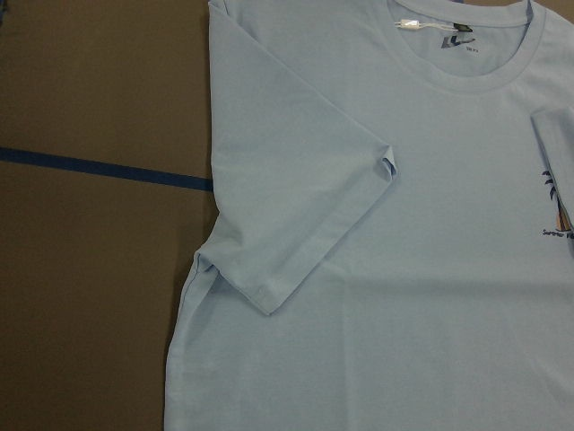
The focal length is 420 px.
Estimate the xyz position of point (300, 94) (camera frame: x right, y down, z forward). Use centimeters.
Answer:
(1.1, -10.8, 36.4)

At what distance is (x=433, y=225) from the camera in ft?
1.21

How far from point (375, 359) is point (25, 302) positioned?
0.27 m

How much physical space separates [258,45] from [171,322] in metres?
0.24

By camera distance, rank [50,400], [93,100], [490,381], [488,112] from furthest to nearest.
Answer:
1. [488,112]
2. [490,381]
3. [93,100]
4. [50,400]

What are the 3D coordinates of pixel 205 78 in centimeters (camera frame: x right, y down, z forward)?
(-6.8, -11.7, 34.9)

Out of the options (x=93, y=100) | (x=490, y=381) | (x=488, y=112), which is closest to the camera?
(x=93, y=100)

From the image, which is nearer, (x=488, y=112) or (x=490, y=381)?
(x=490, y=381)

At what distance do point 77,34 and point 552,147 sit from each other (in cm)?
44.1

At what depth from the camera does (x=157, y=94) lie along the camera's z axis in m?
0.34

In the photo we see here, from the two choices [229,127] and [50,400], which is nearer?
[50,400]

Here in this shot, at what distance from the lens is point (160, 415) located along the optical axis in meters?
0.30

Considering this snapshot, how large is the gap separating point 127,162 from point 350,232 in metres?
0.19

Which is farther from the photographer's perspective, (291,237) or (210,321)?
(291,237)

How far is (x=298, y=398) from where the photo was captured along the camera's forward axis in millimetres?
322

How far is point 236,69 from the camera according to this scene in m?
0.36

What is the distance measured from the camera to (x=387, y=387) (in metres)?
0.34

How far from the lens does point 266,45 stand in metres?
0.37

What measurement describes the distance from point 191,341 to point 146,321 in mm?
36

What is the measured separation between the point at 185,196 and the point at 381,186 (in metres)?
0.17

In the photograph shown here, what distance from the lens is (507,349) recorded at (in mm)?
365

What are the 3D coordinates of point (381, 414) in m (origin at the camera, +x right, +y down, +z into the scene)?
(0.075, 0.157, 0.334)

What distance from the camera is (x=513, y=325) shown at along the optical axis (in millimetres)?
370
